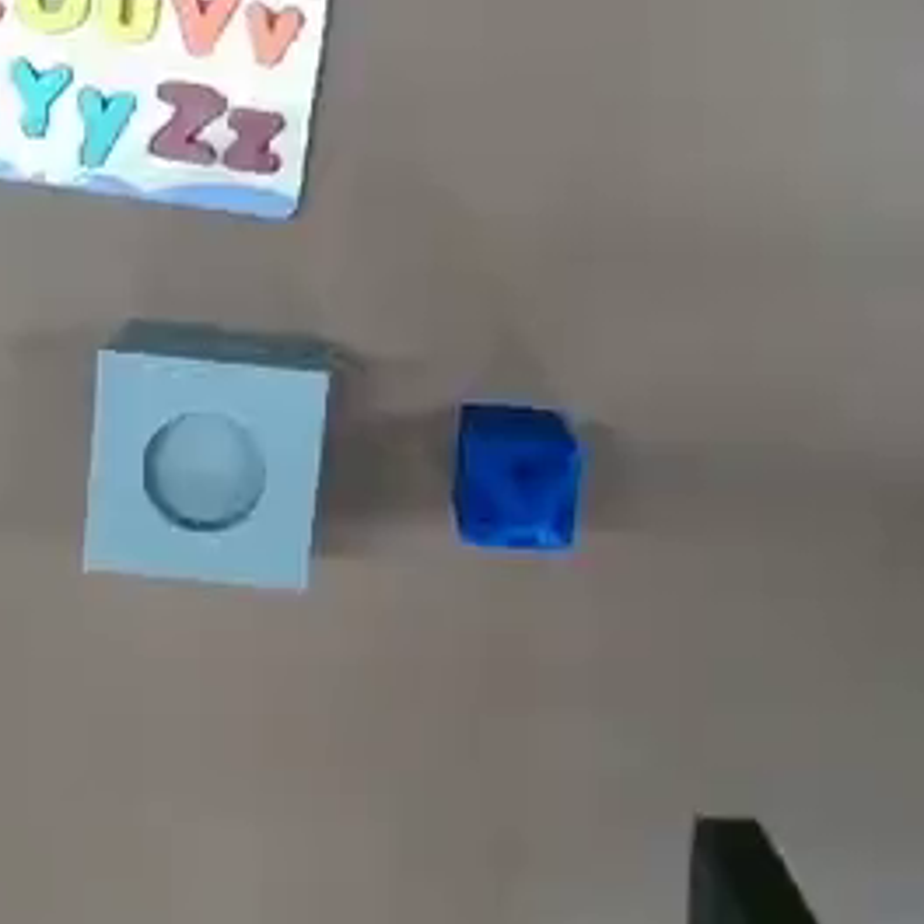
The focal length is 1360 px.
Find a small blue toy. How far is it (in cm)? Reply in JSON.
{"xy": [523, 456], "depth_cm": 54.8}
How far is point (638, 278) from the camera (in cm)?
60.4
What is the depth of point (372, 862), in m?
0.659
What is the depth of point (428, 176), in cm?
59.2
